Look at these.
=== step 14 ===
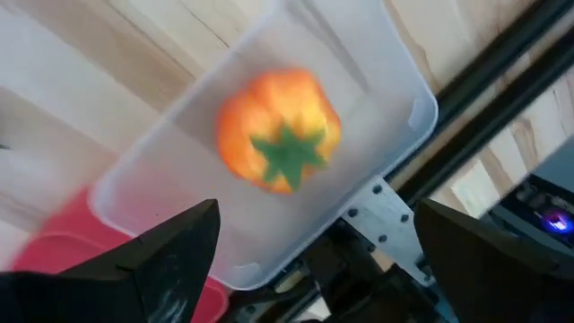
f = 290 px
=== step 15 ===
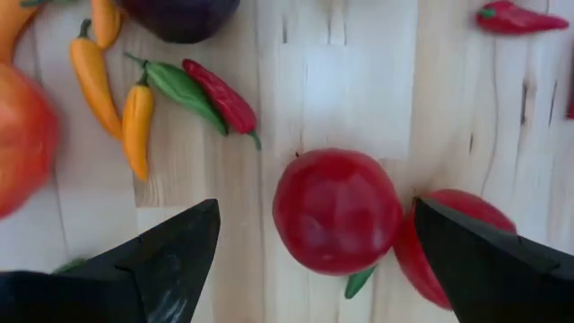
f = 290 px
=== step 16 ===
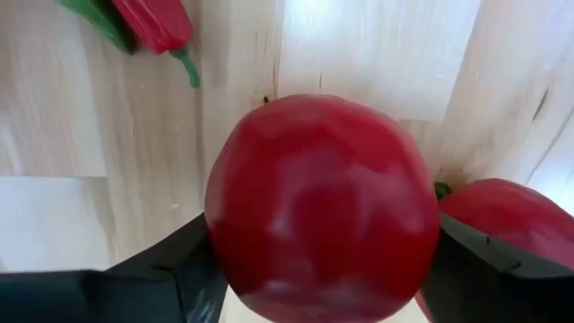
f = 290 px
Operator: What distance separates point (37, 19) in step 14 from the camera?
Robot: About 16.0 centimeters
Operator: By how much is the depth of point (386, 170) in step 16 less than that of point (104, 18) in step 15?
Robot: 8.6 centimeters
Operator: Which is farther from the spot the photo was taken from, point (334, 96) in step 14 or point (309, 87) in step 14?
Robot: Point (334, 96) in step 14
